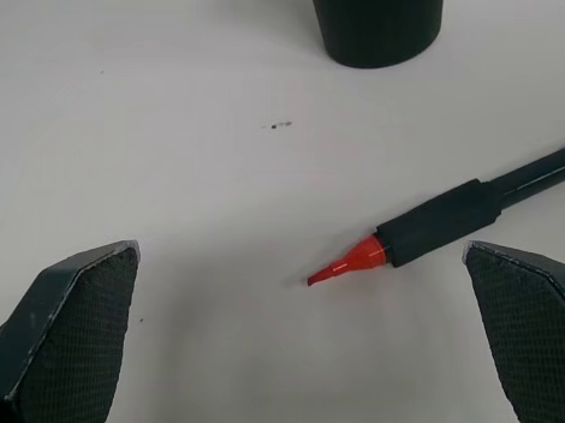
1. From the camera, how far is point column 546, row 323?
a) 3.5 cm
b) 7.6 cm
b)
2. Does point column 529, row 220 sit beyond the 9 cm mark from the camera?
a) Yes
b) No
a)
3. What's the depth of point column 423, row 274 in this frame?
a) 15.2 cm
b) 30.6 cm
a)
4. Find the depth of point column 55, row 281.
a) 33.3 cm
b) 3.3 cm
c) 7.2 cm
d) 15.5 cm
c)
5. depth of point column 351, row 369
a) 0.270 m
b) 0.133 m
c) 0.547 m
b)
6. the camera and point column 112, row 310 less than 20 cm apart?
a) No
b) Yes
b)
